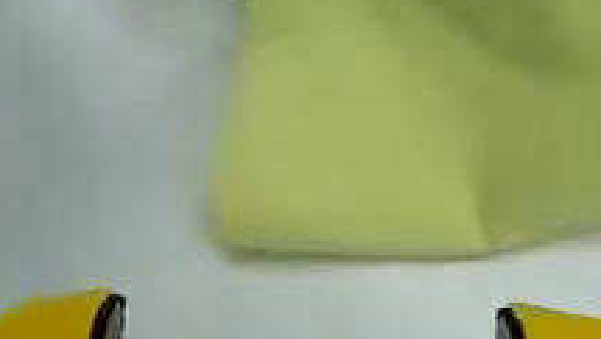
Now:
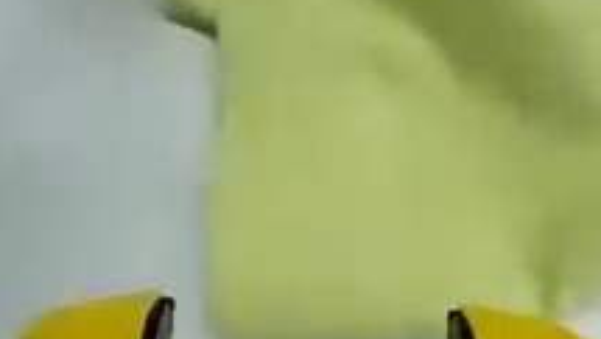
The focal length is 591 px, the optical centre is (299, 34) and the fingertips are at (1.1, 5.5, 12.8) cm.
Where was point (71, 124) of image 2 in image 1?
[124, 72]
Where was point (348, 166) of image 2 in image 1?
[346, 109]
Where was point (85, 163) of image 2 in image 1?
[132, 103]
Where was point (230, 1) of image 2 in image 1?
out of view
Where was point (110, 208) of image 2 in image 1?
[147, 139]
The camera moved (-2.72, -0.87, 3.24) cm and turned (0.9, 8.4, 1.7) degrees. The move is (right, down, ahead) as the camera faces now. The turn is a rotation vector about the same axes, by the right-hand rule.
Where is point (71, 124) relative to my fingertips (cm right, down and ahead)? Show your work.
In image 1: (124, 72)
Lens distortion: too large to triangulate
Depth ≈ 20.1 cm
Right of the camera ≈ -8.3 cm
Down from the camera ≈ 3.3 cm
From the fingertips = (right, down, depth) - fingertips = (-8.3, 3.3, 20.1) - (1.1, 5.5, 12.8) = (-9.4, -2.2, 7.3) cm
Would the fingertips close on that exact spot? no
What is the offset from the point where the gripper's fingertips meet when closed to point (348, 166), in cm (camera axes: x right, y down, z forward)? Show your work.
In image 1: (346, 109)
Lens distortion: small
Without the rotation = (346, 109) rotated by (-0.9, -8.4, -1.7) degrees = (262, 118)
Parallax in x = 262 - 348 = -86 px
Pixels from centre = 262 - 299 = -37 px
Depth = (focal length × move right - pixels from centre × move ahead) / parallax = (591 × (-2.72) - (-37) × 3.24) / (-86) = (-1607.52 - (-119.88)) / (-86) = -1487.64 / (-86) = 17.3 cm
Right of the camera = (x - centre x) × depth / focal length = (348 - 299) × 17.3 / 591 = 1.4 cm
Down from the camera = (y - centre y) × depth / focal length = (166 - 34) × 17.3 / 591 = 3.9 cm
From the fingertips = (right, down, depth) - fingertips = (1.4, 3.9, 17.3) - (1.1, 5.5, 12.8) = (0.3, -1.6, 4.5) cm
Would the fingertips close on that exact spot? no
